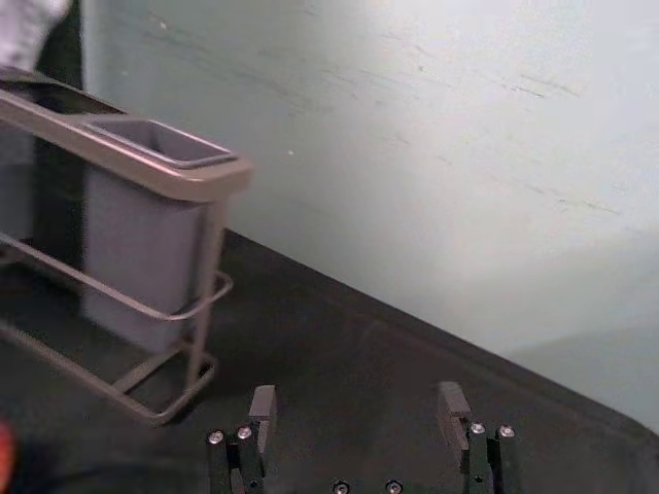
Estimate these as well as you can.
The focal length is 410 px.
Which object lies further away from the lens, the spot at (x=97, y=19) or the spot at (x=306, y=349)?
the spot at (x=97, y=19)
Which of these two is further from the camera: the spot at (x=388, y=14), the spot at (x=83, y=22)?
the spot at (x=83, y=22)
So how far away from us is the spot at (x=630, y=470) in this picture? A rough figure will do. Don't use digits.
three hundred forty-four millimetres
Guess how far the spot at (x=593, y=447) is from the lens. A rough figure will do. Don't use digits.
three hundred fifty-six millimetres
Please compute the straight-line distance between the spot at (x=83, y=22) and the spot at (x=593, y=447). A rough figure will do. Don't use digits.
nine hundred ninety-five millimetres
